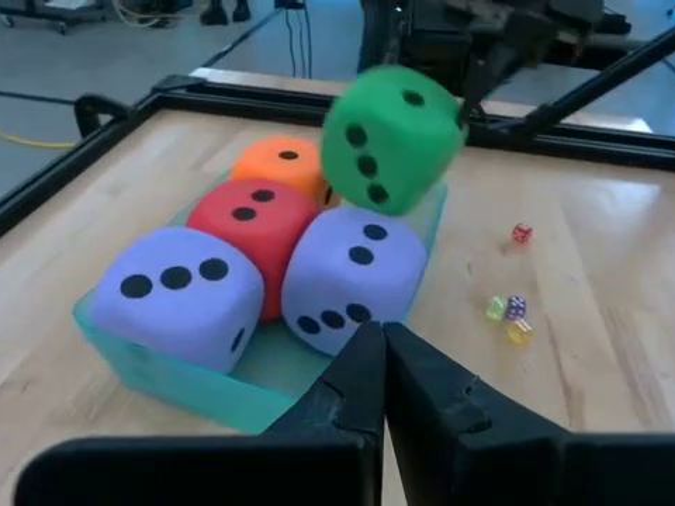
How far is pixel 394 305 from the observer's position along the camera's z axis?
0.28 m

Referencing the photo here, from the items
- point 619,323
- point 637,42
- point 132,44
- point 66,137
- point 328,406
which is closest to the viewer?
point 328,406

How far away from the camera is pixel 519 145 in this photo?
0.60 m

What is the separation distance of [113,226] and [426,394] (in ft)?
1.43

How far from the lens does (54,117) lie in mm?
2501

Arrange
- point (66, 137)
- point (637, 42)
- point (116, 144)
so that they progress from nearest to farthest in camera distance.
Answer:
point (116, 144) < point (637, 42) < point (66, 137)

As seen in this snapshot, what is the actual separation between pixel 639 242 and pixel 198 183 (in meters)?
0.47

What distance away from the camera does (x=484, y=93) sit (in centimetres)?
30.7

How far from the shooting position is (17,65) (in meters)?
3.11

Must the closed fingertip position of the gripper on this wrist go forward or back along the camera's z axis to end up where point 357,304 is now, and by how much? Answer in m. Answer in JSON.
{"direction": "forward", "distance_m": 0.171}

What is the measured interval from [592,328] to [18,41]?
4.43 metres

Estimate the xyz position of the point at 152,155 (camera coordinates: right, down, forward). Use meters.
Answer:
(-0.222, -0.117, 0.546)

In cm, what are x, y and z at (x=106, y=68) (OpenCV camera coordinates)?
(-160.2, -128.0, 314.4)

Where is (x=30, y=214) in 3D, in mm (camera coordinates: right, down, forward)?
(-301, -38, 443)

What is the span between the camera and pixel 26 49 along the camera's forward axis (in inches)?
131.82

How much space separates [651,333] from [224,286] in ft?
1.10

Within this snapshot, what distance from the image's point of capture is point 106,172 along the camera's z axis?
0.51 metres

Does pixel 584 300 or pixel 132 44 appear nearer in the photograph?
pixel 584 300

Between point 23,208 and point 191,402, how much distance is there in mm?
302

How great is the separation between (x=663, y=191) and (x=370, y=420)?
2.060 ft

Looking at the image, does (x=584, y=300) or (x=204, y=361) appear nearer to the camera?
(x=204, y=361)

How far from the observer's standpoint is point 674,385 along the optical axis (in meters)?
0.32

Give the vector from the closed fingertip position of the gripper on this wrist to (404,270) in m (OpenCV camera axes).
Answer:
(0.031, -0.009, 0.174)

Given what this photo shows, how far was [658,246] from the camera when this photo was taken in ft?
1.50

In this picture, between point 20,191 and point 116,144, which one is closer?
point 20,191

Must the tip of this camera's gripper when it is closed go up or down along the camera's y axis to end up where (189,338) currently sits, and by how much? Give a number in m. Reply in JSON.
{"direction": "down", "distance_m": 0.026}

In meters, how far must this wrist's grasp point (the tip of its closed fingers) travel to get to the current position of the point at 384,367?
0.03
